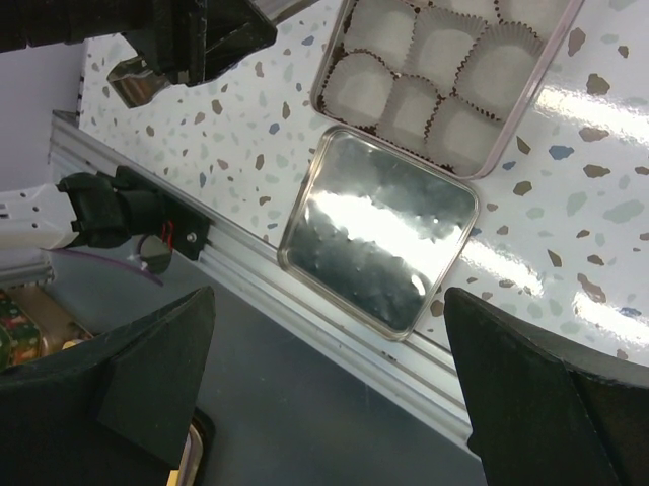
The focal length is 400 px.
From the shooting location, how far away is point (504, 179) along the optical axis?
1.204ft

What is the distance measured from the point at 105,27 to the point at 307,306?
0.352 metres

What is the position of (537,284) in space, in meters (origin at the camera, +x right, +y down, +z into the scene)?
(0.190, 0.032, 0.367)

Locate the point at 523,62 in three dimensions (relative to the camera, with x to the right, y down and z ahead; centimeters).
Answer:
(16.4, -16.0, 33.8)

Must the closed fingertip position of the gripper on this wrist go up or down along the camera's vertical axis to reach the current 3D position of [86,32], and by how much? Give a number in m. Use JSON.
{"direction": "up", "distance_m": 0.129}

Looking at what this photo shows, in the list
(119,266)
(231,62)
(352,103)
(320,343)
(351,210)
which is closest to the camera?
(231,62)

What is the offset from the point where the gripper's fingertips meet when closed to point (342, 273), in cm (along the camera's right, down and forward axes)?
(1.3, 1.0, 31.1)

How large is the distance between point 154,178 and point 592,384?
0.624m

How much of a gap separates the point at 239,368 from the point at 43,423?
0.529 m

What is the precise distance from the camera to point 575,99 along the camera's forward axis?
33.0 cm

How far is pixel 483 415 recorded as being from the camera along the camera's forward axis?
0.365 feet

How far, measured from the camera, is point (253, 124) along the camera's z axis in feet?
1.613

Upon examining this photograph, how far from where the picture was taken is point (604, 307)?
344mm

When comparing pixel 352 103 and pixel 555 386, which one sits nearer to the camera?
pixel 555 386

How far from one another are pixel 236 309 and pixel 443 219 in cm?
30.7

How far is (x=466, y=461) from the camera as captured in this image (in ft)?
1.397

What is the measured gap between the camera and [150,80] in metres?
0.298

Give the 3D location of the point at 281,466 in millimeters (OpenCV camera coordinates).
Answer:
(-72, 304, 555)

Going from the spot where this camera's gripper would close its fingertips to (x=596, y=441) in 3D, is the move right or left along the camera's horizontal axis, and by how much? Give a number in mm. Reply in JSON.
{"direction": "right", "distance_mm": 44}

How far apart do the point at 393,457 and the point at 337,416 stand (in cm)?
8.1

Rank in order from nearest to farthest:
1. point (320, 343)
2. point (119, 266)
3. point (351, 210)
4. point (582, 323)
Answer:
point (582, 323)
point (351, 210)
point (320, 343)
point (119, 266)

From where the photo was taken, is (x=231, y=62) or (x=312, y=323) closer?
(x=231, y=62)

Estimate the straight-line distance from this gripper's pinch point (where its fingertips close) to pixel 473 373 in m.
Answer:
0.056

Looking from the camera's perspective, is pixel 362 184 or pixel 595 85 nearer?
pixel 595 85

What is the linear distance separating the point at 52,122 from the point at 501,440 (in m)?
0.838

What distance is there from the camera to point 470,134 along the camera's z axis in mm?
368

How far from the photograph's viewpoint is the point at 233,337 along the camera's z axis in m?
0.561
